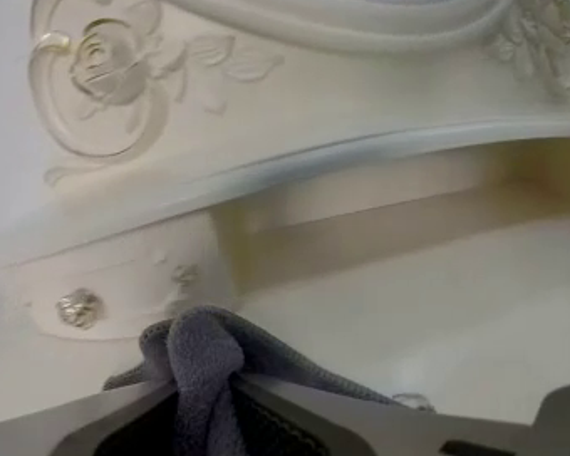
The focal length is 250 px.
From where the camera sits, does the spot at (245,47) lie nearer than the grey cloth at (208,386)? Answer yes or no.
No
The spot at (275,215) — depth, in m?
0.239
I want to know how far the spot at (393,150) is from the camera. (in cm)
12.4
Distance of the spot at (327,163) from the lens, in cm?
12.1
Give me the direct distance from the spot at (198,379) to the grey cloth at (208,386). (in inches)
0.2
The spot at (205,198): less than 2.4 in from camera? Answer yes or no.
No
